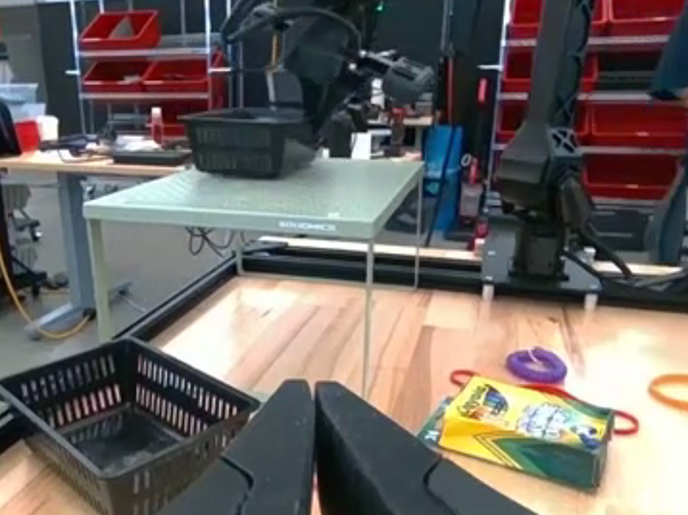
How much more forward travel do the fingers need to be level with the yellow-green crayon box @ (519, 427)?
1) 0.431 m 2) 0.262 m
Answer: 2
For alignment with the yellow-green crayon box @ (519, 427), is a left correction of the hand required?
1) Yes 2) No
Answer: 2
